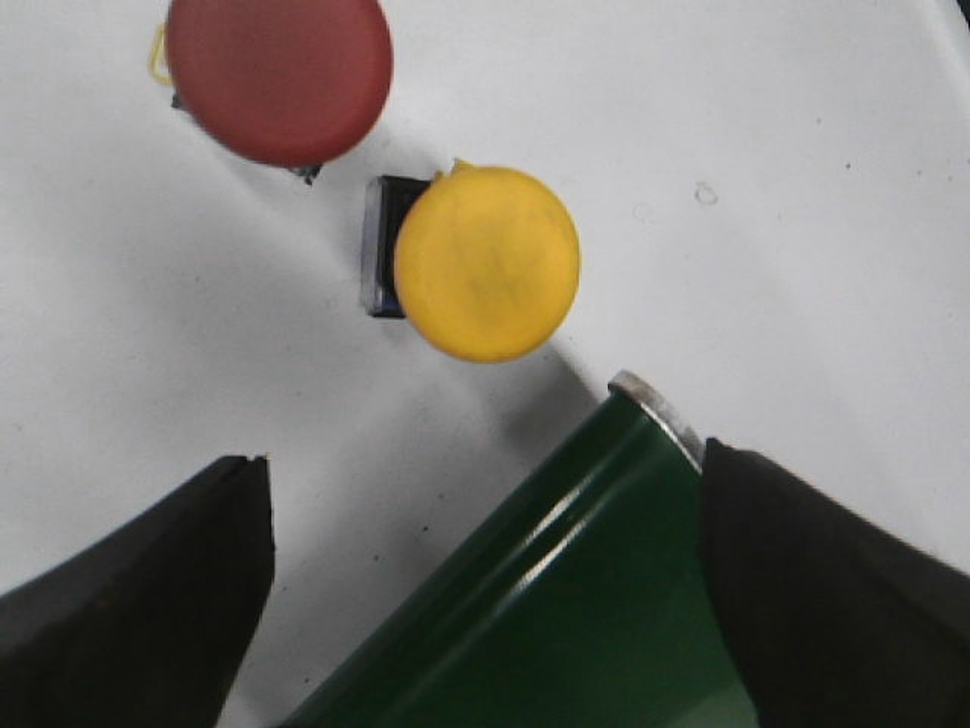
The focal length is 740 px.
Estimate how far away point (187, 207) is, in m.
0.20
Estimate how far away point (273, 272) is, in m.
0.21
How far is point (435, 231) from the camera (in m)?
0.14
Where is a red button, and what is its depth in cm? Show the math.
Location: (284, 79)
Opposite edges: (175, 83), (388, 83)
Size in pixels = 388 - 175 = 213 px
Physical size ≈ 3.6 cm
Distance = focal length × physical size / size in pixels = 740 × 3.6 / 213 = 12.5 cm
